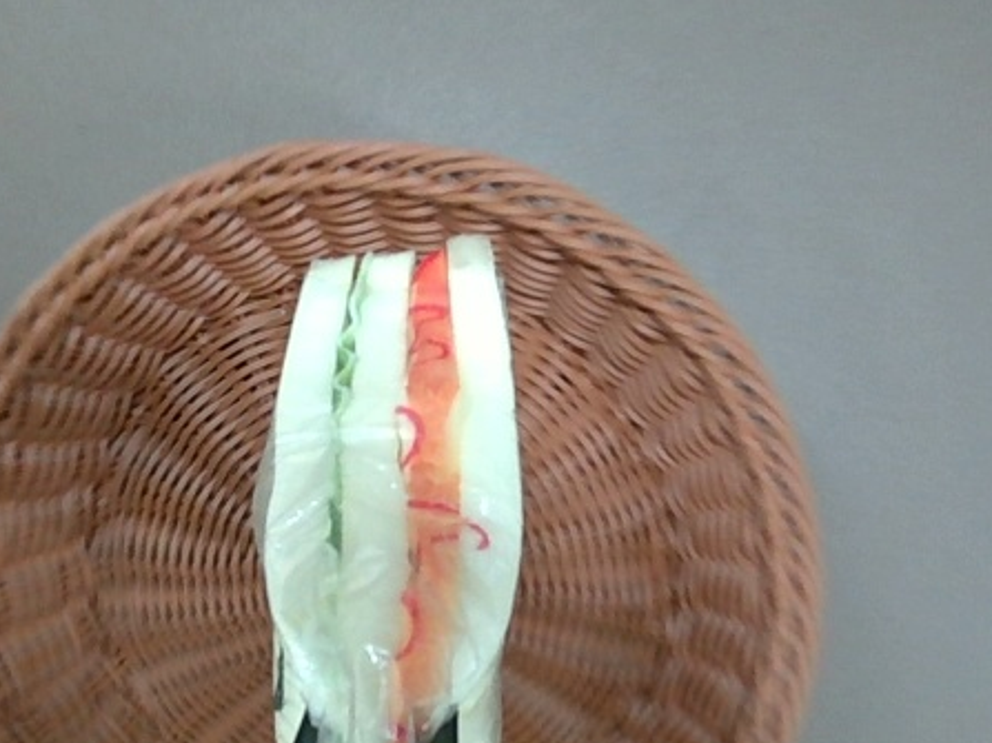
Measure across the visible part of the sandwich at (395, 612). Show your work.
Actual size ≈ 4.0 cm
Opposite edges: (274, 612), (509, 612)
Size in pixels = 509 − 274 = 235 px
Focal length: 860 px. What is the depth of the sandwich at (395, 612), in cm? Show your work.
Distance = focal length × actual size ÷ size in pixels = 860 × 4.0 ÷ 235 = 14.6 cm
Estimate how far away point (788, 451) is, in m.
0.267
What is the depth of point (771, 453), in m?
0.268
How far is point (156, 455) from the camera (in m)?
0.321
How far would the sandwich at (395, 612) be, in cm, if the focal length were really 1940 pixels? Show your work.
Distance = focal length × actual size ÷ size in pixels = 1940 × 4.0 ÷ 235 = 33.0 cm
